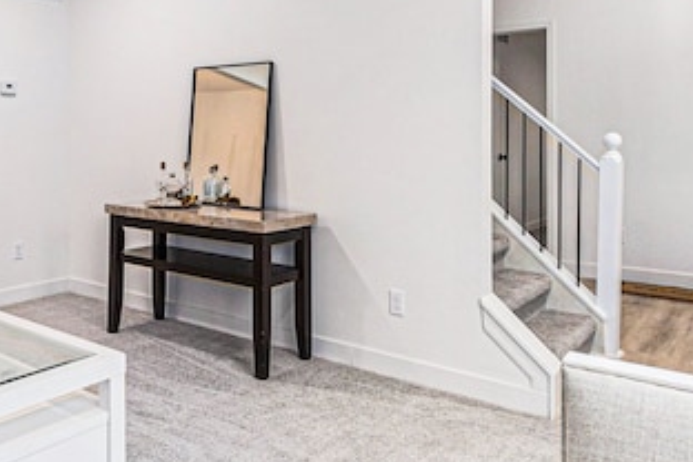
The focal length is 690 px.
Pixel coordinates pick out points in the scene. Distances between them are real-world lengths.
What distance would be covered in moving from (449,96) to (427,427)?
144 cm

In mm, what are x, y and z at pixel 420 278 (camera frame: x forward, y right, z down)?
(3432, 331, 216)

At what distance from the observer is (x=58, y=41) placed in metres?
4.66

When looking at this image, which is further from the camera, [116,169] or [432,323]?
[116,169]

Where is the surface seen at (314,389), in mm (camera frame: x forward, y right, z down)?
(3288, -169, 723)

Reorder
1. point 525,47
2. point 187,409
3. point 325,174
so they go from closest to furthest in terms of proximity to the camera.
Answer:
1. point 187,409
2. point 325,174
3. point 525,47

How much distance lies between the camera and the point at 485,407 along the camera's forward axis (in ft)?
10.6

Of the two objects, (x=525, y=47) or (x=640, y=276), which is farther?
(x=525, y=47)

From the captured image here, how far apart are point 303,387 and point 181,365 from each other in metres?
0.66

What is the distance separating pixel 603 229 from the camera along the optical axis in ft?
12.4

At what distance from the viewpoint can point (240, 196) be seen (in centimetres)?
392

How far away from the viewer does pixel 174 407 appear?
2966mm

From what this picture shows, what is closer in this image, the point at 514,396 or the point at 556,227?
the point at 514,396

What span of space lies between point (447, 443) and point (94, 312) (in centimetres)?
257

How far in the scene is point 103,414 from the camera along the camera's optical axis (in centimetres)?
211

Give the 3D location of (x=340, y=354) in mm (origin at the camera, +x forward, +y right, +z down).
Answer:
(3683, -52, 625)

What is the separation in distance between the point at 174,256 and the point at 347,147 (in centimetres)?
127

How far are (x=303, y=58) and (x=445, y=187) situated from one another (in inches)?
41.7

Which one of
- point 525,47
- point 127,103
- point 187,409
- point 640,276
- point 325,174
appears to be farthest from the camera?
point 525,47

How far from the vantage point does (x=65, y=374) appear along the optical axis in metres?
2.00

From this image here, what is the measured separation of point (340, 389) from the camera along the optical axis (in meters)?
3.31

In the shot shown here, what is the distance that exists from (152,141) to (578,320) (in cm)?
272

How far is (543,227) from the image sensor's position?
727 centimetres
